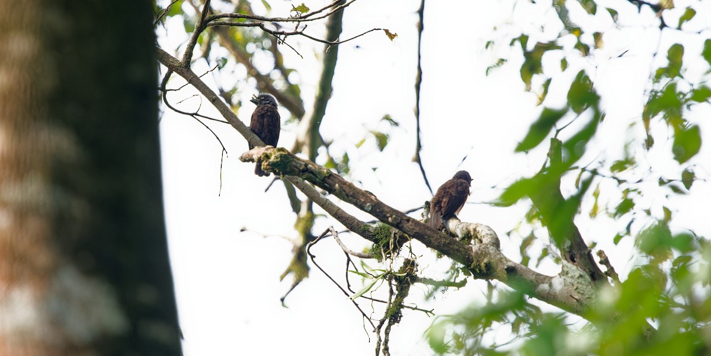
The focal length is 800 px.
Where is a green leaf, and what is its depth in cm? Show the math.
Location: (534, 60)
Endpoints: (523, 82), (546, 42)
Size in pixels = sqrt((546 - 523)^2 + (82 - 42)^2) = 46 px
True size ≈ 8.5 cm
Distance from the camera = focal length * true size / size in pixels = 800 * 8.5 / 46 = 147.8 cm
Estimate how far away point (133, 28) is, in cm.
63.0
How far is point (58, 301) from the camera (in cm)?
59.2
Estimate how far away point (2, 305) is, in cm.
58.8
